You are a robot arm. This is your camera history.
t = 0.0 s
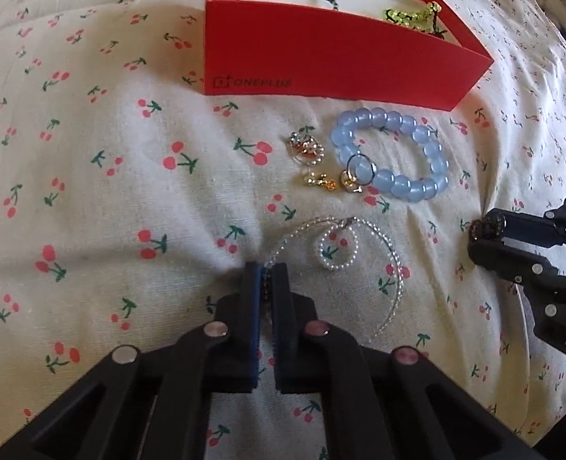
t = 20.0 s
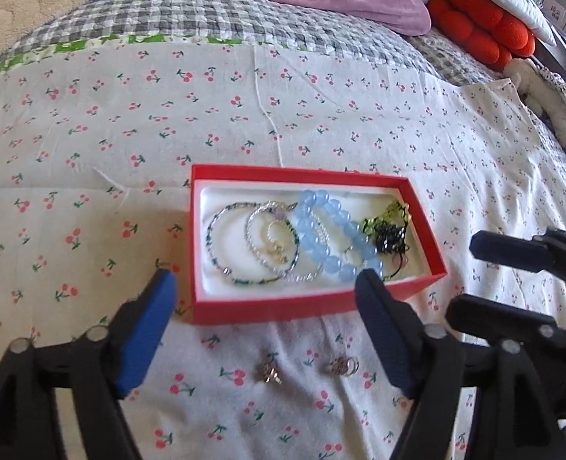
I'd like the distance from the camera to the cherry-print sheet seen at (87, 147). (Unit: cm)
Maybe 19.7 cm.

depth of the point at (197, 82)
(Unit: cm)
Looks like 28.1 cm.

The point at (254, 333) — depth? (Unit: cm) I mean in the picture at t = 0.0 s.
Somewhere near 7.8 cm.

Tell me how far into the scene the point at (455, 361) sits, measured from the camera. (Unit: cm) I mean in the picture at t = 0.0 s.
11.8 cm or so.

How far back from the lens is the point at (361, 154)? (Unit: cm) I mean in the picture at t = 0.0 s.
The camera is 14.6 cm from the point at (361, 154).

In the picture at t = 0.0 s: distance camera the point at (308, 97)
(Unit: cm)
15.1 cm.

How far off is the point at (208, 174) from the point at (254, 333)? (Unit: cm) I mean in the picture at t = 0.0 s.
I'd say 7.2 cm.

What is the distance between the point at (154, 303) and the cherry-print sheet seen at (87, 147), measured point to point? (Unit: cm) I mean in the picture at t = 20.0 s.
Roughly 18.6 cm in a straight line.

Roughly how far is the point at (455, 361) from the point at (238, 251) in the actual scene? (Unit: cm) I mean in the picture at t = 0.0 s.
~12.0 cm

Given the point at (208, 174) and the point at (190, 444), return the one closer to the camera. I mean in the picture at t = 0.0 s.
That's the point at (190, 444).

